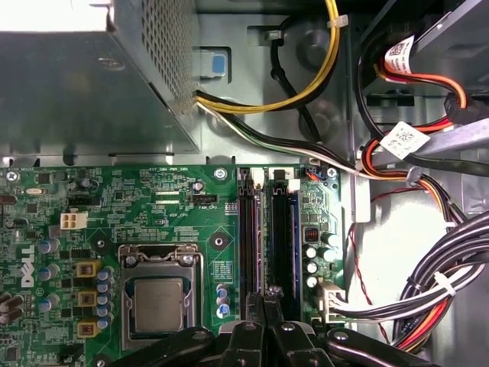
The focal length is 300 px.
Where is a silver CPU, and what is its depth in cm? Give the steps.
Position in the image: (159, 306)
Opposite edges: (158, 278), (159, 332)
Size in pixels = sqrt((159 - 158)^2 + (332 - 278)^2) = 54 px
Real size: about 3.3 cm
Depth = focal length * real size / size in pixels = 300 * 3.3 / 54 = 18.3 cm
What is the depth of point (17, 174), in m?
0.192
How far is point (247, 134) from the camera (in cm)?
19.0
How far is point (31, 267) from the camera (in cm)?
19.0
